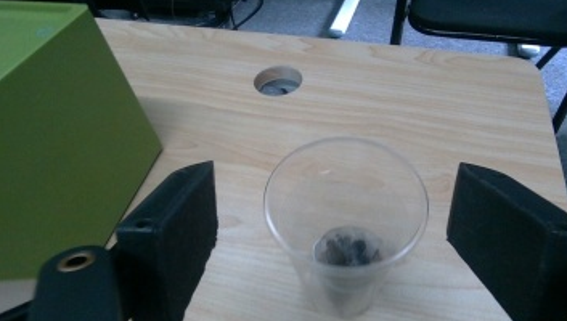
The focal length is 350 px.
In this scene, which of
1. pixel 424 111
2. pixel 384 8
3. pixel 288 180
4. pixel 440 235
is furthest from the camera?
pixel 384 8

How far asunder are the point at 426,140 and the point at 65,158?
0.259 meters

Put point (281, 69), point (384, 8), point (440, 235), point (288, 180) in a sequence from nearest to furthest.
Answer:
point (288, 180) → point (440, 235) → point (281, 69) → point (384, 8)

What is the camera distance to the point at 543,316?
0.222ft

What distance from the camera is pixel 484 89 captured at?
0.318 metres

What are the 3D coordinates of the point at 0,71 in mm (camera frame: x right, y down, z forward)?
(-137, -43, 176)

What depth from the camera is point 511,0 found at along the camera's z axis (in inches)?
28.37

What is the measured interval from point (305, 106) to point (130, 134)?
0.498 ft

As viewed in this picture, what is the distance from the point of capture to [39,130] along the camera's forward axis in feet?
0.633

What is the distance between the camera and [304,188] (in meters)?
0.175

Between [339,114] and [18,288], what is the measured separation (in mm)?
257

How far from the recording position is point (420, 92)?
0.325 m

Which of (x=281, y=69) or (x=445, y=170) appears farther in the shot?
(x=281, y=69)

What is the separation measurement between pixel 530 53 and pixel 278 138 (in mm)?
1303

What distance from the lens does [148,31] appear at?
45.4cm

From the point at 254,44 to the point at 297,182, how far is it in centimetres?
28.2

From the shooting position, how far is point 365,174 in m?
0.176

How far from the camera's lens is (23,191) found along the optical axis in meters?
0.188

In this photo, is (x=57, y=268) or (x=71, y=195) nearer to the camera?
(x=57, y=268)

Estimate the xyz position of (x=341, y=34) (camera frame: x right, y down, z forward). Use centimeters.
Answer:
(24.4, -52.9, 146.8)

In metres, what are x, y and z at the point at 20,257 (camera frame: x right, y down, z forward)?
(-0.140, 0.052, 0.190)

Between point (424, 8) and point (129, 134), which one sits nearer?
point (129, 134)

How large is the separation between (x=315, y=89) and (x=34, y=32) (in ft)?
0.725
